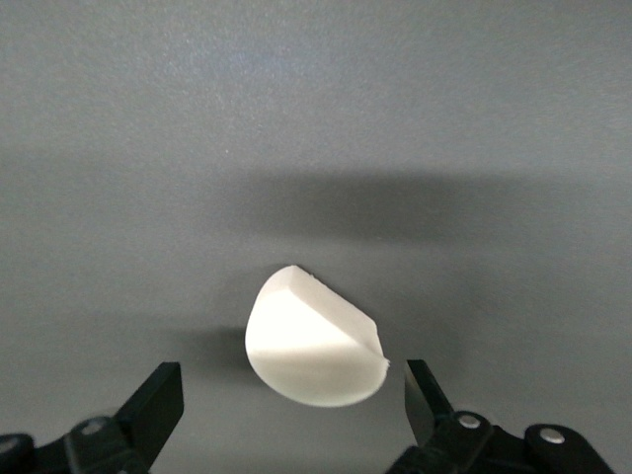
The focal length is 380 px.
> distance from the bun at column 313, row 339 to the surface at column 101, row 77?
5.5 in
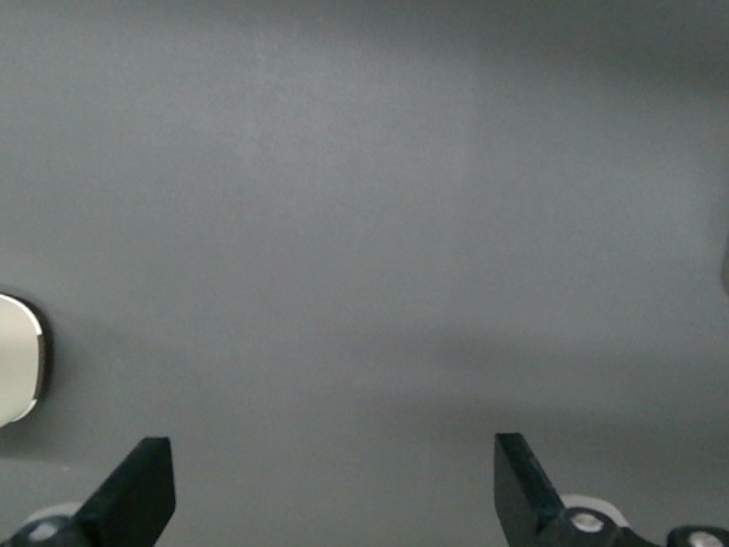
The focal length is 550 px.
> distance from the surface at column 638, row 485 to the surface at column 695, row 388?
4.5 in
